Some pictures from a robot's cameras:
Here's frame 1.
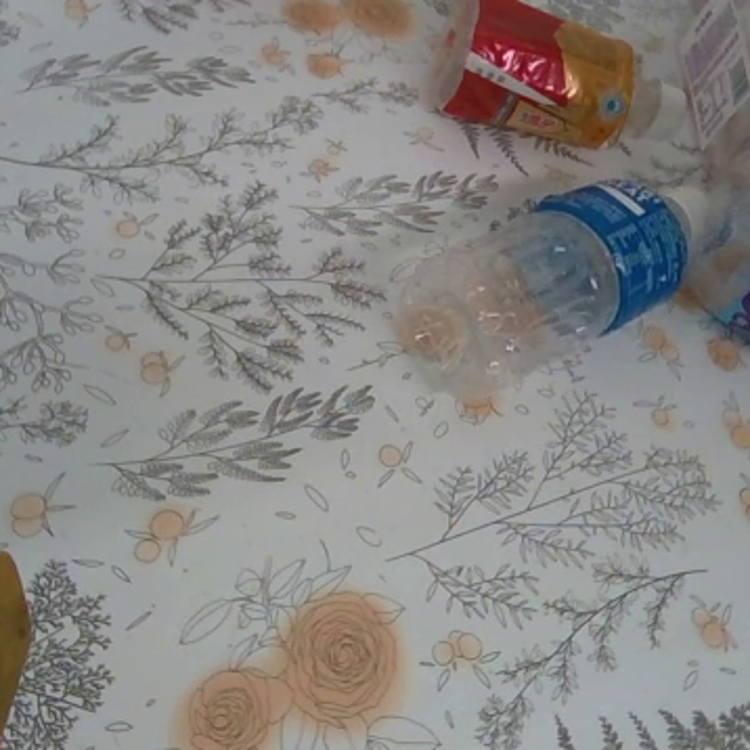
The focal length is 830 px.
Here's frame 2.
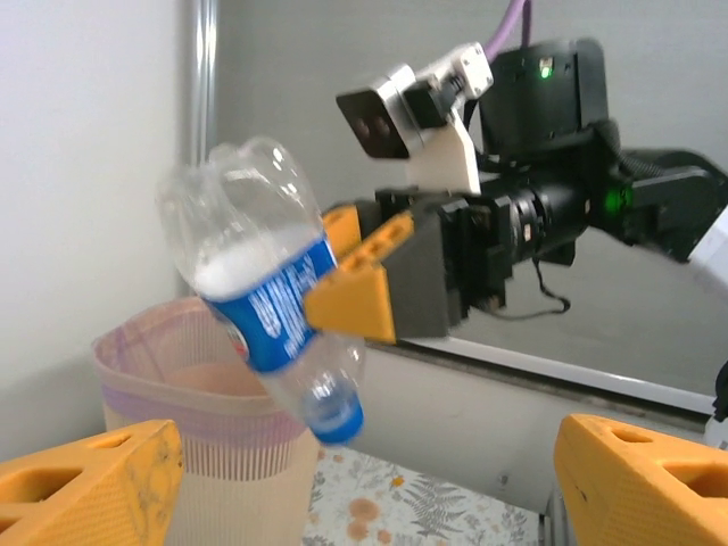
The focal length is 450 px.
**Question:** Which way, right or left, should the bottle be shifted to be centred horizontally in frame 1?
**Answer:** Left

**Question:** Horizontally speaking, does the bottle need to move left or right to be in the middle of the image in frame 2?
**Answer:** Right

